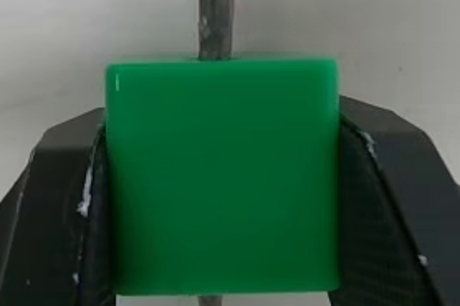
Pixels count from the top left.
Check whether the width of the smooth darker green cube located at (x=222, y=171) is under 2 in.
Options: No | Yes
Yes
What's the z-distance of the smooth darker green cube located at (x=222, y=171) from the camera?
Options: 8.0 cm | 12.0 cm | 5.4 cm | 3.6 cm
8.0 cm
